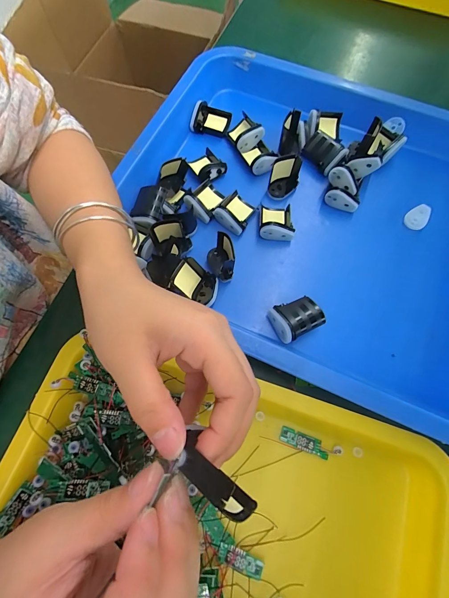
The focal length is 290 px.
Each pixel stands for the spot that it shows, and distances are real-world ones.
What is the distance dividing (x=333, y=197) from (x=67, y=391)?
31.8cm

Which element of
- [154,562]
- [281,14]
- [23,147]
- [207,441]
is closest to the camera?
[154,562]

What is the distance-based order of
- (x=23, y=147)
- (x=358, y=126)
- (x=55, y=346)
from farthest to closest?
1. (x=358, y=126)
2. (x=55, y=346)
3. (x=23, y=147)

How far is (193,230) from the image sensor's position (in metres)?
0.311

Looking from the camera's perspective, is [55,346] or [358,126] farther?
[358,126]

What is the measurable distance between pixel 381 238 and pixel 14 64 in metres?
0.347

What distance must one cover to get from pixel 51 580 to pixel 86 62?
1322 millimetres

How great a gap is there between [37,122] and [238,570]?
367 mm

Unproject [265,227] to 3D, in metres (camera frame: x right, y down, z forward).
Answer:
(0.042, -0.072, 0.296)

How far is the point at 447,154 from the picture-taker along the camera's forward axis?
34.1cm

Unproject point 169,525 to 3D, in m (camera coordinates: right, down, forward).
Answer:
(-0.021, 0.087, 0.112)

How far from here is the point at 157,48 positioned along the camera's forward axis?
3.110 ft

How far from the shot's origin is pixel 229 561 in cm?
21.7

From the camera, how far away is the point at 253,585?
0.217 metres

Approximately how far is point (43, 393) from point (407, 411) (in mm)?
283

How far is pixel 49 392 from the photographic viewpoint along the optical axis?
0.761 ft

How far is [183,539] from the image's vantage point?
0.364 feet

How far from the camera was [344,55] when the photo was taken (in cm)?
42.6

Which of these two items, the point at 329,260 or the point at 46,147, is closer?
the point at 46,147

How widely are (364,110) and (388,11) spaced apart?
0.271 m

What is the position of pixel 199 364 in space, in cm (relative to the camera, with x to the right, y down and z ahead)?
(-1.2, 3.2, 14.2)

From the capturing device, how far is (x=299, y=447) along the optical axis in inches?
9.77

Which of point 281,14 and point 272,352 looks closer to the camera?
point 272,352
